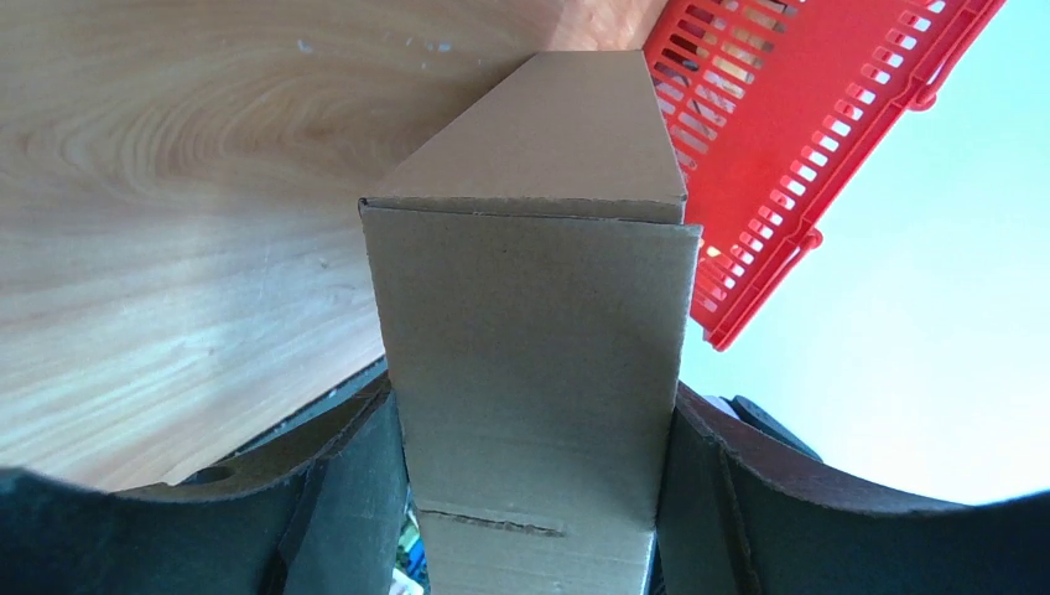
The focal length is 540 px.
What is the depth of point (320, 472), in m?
0.08
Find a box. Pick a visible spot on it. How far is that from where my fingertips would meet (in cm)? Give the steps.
Where the fingertips would meet: at (529, 365), depth ~ 14.9 cm
Box: at (530, 241), depth ~ 9.1 cm
Ahead = object depth - fingertip depth = 9.1 - 14.9 = -5.8 cm
Right of the fingertips ~ 0.1 cm
Down from the fingertips ~ -2.8 cm
Total distance = sqrt(ahead**2 + right**2 + down**2) = sqrt((-5.8)**2 + 0.1**2 + (-2.8)**2) = 6.4 cm
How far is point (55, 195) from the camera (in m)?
0.12
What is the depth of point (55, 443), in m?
0.16
